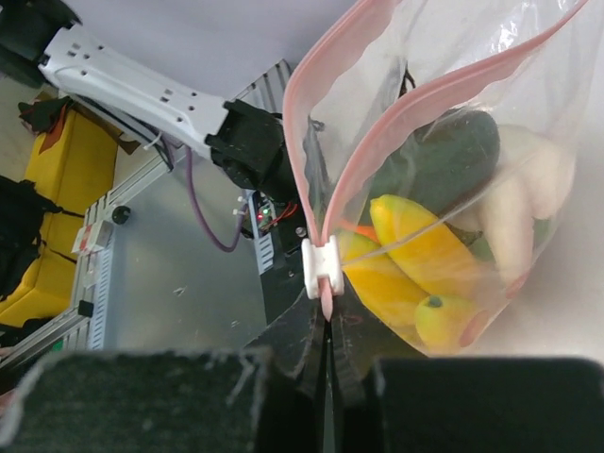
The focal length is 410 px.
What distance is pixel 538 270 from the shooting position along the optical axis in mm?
344

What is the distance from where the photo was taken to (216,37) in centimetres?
72.6

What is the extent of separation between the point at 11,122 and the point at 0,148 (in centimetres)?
28.9

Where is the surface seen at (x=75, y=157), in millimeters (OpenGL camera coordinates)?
(-1529, 470, -2819)

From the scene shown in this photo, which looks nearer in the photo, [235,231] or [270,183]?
[270,183]

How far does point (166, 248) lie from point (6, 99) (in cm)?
323.3

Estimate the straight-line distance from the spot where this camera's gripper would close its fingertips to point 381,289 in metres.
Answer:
0.054

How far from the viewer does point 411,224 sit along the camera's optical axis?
196 millimetres

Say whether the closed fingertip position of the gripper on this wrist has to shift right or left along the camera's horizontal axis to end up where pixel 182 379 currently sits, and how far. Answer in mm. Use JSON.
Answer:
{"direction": "left", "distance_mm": 18}

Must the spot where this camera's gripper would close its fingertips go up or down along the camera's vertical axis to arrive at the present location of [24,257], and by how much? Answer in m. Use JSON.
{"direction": "down", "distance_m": 0.146}

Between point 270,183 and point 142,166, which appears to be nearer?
point 270,183

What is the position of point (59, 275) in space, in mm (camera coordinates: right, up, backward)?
(-1331, -266, -2302)

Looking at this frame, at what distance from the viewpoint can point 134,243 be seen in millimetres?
789

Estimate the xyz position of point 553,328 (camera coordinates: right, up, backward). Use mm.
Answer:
(208, -85, -318)

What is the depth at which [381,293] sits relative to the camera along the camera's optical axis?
192mm

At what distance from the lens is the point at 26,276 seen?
2.203 metres

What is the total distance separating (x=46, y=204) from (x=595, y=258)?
273.4cm

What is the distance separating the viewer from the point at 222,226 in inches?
25.55

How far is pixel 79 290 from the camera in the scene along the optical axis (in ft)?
2.704

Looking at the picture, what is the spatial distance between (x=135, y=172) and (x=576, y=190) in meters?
0.847

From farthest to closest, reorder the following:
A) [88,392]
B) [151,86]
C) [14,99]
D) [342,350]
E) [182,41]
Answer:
1. [14,99]
2. [182,41]
3. [151,86]
4. [342,350]
5. [88,392]

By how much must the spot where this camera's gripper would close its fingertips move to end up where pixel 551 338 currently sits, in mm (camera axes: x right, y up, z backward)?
(197, -75, -167)

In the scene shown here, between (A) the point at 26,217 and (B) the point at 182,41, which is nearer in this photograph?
(B) the point at 182,41

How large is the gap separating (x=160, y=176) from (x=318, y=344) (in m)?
0.828

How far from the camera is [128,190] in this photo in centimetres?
90.7

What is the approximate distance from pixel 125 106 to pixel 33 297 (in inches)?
84.41

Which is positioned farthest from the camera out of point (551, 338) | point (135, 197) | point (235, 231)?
point (135, 197)
